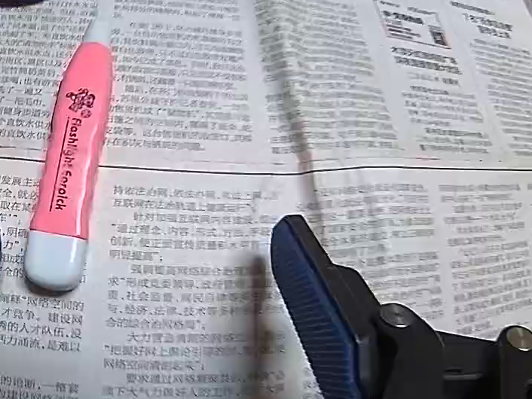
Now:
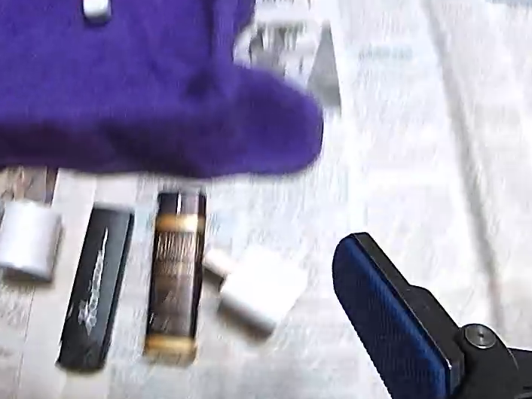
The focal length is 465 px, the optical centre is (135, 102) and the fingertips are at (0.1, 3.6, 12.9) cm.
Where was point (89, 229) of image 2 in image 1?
out of view
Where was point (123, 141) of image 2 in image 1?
out of view
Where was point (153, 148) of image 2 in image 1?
out of view
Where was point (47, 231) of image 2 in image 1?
out of view
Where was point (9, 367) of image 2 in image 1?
out of view
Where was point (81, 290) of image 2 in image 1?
out of view
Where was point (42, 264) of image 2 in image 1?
out of view
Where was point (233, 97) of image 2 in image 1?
out of view
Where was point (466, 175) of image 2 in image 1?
[263, 25]
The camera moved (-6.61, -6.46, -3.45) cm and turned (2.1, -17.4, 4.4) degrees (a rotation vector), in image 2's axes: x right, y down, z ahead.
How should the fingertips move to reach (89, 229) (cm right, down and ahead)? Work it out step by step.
Same point in image 1: out of view, so can't triangulate
Estimated depth ~ 21.0 cm
Right of the camera ~ -2.2 cm
Down from the camera ~ 5.9 cm
From the fingertips = (right, down, depth) - fingertips = (-2.2, 5.9, 21.0) - (0.1, 3.6, 12.9) = (-2.3, 2.3, 8.1) cm
Between the fingers? no
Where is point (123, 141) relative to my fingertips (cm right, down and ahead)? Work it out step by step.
Same point in image 1: out of view, so can't triangulate
Estimated depth ~ 21.3 cm
Right of the camera = (x - centre x) * depth / focal length = (123 - 135) * 21.3 / 465 = -0.5 cm
Down from the camera = (y - centre y) * depth / focal length = (141 - 102) * 21.3 / 465 = 1.8 cm
From the fingertips = (right, down, depth) - fingertips = (-0.5, 1.8, 21.3) - (0.1, 3.6, 12.9) = (-0.6, -1.8, 8.4) cm
Between the fingers? no
